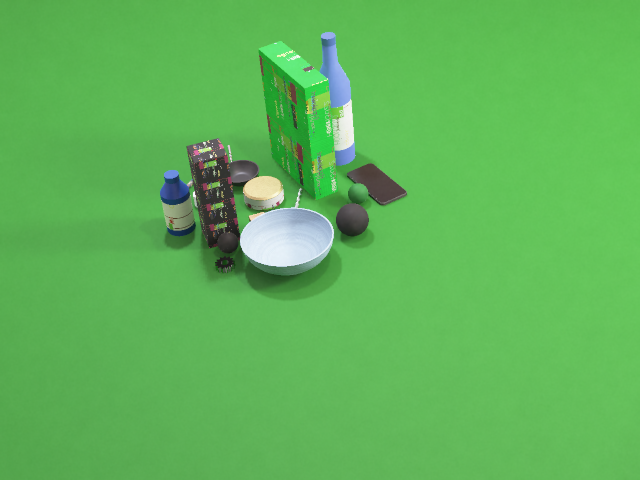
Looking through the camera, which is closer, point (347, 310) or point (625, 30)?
point (347, 310)

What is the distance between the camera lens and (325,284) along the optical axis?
7.275 feet

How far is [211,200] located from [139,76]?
76.3 cm

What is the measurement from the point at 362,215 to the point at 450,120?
1.519 ft

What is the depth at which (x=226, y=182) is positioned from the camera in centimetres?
225.2

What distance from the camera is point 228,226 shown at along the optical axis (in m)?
2.316

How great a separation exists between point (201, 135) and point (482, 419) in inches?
42.38

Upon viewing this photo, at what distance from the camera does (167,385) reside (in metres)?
2.037

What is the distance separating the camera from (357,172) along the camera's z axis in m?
2.487

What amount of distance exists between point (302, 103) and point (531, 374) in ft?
2.356

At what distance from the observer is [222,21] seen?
10.180 feet

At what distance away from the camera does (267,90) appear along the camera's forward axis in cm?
244.4

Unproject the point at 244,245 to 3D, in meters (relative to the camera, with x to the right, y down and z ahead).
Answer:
(-0.149, 0.011, 2.263)

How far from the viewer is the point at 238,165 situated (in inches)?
99.54

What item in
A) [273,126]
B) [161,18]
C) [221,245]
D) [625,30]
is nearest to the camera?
[221,245]

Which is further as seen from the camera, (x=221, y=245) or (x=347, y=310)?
(x=221, y=245)

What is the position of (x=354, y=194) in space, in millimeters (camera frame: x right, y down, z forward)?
(72, -95, 2385)

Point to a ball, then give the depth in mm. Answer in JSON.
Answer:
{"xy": [227, 242], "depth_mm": 2288}
